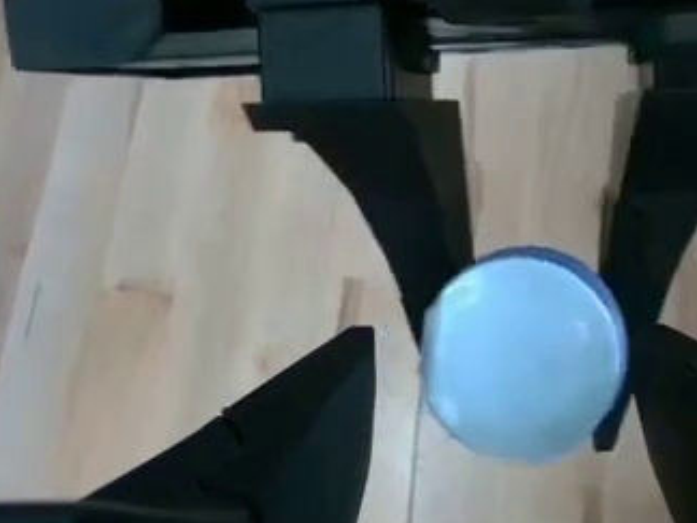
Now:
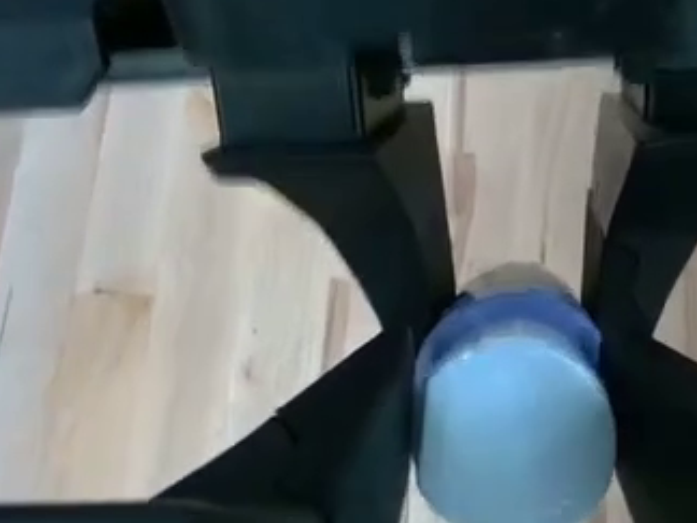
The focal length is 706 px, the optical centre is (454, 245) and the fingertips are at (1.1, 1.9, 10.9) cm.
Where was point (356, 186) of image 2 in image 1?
[384, 143]
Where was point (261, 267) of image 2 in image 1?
[278, 267]
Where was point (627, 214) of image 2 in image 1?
[636, 175]
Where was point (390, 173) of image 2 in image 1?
[417, 130]
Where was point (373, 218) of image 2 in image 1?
[396, 182]
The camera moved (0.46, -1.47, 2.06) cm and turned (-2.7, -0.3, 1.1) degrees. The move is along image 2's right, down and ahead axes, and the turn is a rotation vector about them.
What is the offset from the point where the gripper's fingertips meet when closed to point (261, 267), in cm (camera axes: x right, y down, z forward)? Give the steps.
Same point in image 1: (278, 267)
Lens distortion: small
With the camera's turn undone = (278, 267) rotated by (2.7, 0.3, -1.1) degrees = (282, 237)
Shift in y = 237 − 267 = -30 px
Pixels from centre = 237 − 245 = -8 px
Depth = (focal length × move down − pixels from centre × move ahead) ÷ shift = (706 × (-1.47) − (-8) × 2.06) ÷ (-30) = (-1037.82 − (-16.48)) ÷ (-30) = -1021.34 ÷ (-30) = 34.0 cm
Right of the camera = (x − centre x) × depth ÷ focal length = (261 − 454) × 34.0 ÷ 706 = -9.3 cm
Down from the camera = (y − centre y) × depth ÷ focal length = (267 − 245) × 34.0 ÷ 706 = 1.1 cm
From the fingertips = (right, down, depth) − fingertips = (-9.3, 1.1, 34.0) − (1.1, 1.9, 10.9) = (-10.4, -0.8, 23.1) cm
Is that point where the fingertips would close? no
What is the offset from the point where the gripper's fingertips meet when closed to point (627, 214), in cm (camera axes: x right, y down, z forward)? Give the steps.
Same point in image 1: (636, 175)
Lens distortion: small
With the camera's turn undone = (636, 175) rotated by (2.7, 0.3, -1.1) degrees = (639, 138)
Shift in y = 138 − 214 = -76 px
Pixels from centre = 138 − 245 = -107 px
Depth = (focal length × move down − pixels from centre × move ahead) ÷ shift = (706 × (-1.47) − (-107) × 2.06) ÷ (-76) = (-1037.82 − (-220.42)) ÷ (-76) = -817.4 ÷ (-76) = 10.8 cm
Right of the camera = (x − centre x) × depth ÷ focal length = (627 − 454) × 10.8 ÷ 706 = 2.6 cm
Down from the camera = (y − centre y) × depth ÷ focal length = (214 − 245) × 10.8 ÷ 706 = -0.5 cm
From the fingertips = (right, down, depth) − fingertips = (2.6, -0.5, 10.8) − (1.1, 1.9, 10.9) = (1.5, -2.4, -0.1) cm
Is that point where the fingertips would close? no
